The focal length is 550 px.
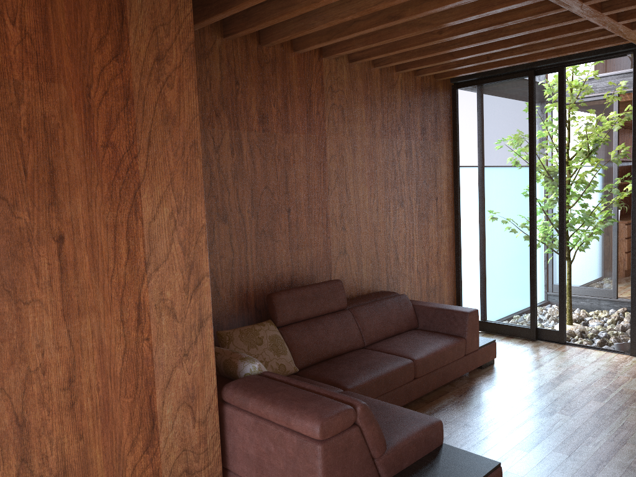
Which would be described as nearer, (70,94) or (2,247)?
(2,247)

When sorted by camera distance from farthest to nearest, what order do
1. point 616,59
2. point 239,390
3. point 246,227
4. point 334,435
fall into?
1. point 616,59
2. point 246,227
3. point 239,390
4. point 334,435

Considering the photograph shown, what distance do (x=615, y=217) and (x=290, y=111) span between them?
14.0ft

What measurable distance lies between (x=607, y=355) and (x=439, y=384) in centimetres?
157

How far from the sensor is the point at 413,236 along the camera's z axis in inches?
185

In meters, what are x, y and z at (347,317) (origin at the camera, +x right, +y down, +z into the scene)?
(0.14, 0.51, 3.69)

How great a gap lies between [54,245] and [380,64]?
9.98 ft

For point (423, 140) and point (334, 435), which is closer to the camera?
point (334, 435)

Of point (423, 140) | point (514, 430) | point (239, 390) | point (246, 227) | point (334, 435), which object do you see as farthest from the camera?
point (423, 140)

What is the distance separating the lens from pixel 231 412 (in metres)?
2.34

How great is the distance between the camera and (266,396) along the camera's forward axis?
221 cm

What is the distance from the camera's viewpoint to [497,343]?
4.72 metres

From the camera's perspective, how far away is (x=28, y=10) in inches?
69.0

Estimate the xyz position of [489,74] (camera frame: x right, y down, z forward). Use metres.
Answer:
(1.40, -1.44, 4.76)

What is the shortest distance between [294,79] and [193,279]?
6.36ft

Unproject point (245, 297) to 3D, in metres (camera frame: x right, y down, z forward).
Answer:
(-0.51, 0.35, 3.46)

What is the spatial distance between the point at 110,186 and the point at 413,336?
2519 mm

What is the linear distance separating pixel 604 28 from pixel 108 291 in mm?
3251

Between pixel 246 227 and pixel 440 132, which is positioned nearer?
pixel 246 227

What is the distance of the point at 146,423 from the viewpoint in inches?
82.5

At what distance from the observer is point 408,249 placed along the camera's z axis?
466cm

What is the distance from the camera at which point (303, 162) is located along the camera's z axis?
12.4 ft

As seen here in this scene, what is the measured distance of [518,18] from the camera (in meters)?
3.15
